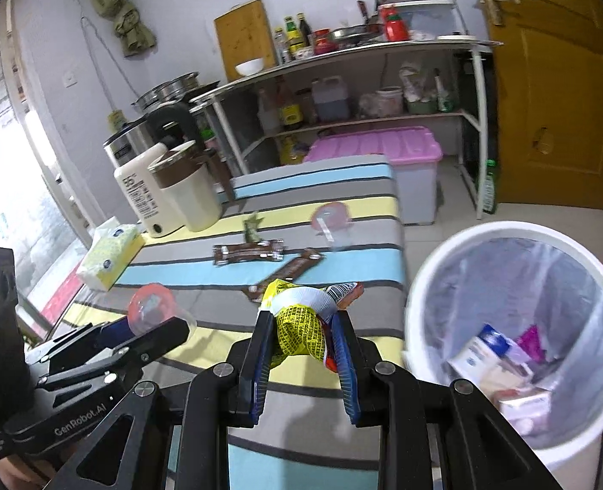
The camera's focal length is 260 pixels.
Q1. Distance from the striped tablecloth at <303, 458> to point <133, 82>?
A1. 1.911 m

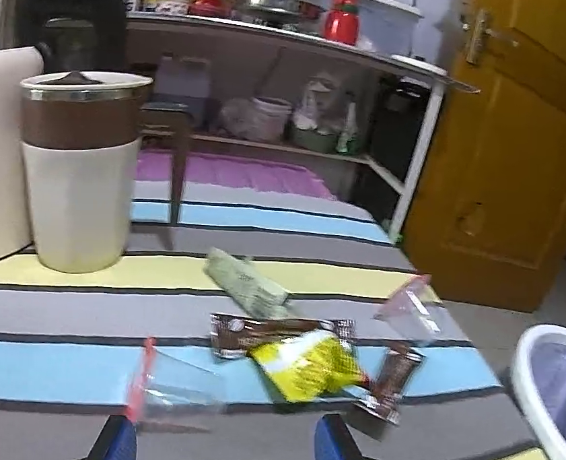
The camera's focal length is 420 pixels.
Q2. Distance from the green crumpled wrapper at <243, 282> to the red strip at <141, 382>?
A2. 0.106 m

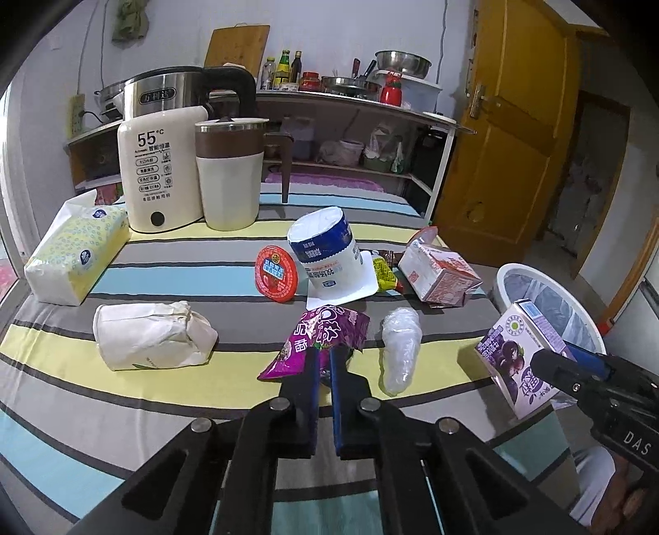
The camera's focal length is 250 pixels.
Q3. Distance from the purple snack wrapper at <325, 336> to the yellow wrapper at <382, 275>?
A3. 0.099 m

